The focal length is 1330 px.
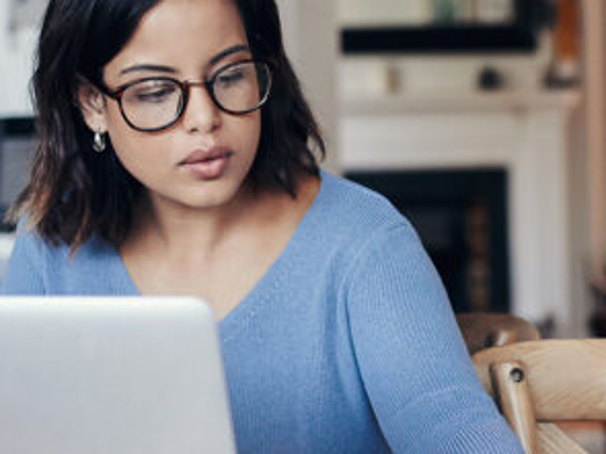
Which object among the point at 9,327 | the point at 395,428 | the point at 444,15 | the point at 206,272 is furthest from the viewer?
the point at 444,15

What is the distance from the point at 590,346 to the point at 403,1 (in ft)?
15.0

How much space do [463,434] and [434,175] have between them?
186 inches

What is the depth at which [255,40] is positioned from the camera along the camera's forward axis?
106cm

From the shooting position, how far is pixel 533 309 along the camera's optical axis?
5571 millimetres

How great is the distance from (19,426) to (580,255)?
540 centimetres

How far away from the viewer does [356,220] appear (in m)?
1.05

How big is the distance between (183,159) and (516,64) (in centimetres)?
471

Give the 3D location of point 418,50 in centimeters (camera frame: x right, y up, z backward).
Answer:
(47, 73, -547)

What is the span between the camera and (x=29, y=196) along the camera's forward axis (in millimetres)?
1193

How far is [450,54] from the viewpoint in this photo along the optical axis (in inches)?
217

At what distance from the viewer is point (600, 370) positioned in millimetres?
1001

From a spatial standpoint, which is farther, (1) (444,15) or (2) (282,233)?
(1) (444,15)

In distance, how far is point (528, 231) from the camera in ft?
18.2

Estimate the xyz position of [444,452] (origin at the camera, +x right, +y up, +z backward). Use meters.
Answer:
(0.09, -0.15, -0.86)

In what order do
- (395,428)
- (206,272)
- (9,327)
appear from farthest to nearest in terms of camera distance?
(206,272) → (395,428) → (9,327)

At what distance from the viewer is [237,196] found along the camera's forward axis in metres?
1.12

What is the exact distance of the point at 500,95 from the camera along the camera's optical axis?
5403 mm

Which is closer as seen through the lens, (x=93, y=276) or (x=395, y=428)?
(x=395, y=428)

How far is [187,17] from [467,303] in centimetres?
481

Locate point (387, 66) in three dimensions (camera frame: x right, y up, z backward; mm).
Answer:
(347, 661, -5476)

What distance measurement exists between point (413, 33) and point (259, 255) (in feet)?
14.6

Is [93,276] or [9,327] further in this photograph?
[93,276]
